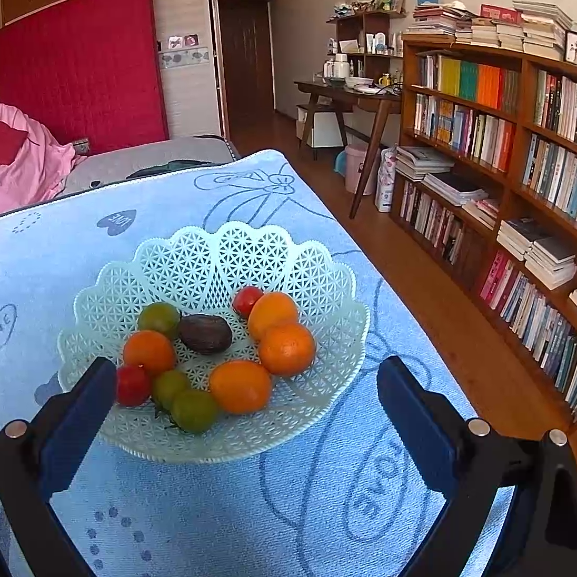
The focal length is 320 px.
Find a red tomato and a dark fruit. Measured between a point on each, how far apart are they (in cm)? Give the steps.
Red tomato: at (243, 303), depth ≈ 26.9 cm
Dark fruit: at (205, 334), depth ≈ 23.4 cm
Difference across the image ≈ 3.4 cm
Depth difference = 26.9 - 23.4 = 3.5 cm
Distance = √(difference across the image² + depth difference²) = √(3.4² + 3.5²) = 4.9 cm
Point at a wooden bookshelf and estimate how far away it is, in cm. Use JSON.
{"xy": [512, 206], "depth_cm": 93.1}
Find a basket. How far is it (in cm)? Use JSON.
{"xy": [196, 270], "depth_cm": 30.1}
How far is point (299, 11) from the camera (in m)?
3.00
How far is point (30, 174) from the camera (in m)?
1.44
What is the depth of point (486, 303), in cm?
114.8
